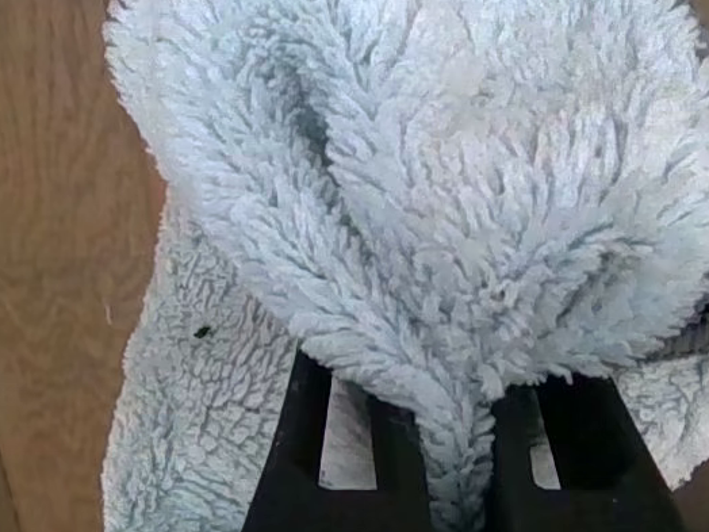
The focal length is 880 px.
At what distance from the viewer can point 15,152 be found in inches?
18.81

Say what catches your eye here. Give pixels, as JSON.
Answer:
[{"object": "cloth", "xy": [436, 130]}]

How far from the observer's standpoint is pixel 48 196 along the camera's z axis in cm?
48.8

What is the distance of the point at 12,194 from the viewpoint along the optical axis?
1.602 feet

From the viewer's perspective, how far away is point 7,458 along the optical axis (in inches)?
22.16

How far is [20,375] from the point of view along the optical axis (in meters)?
0.536

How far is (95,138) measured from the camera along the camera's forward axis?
18.69 inches
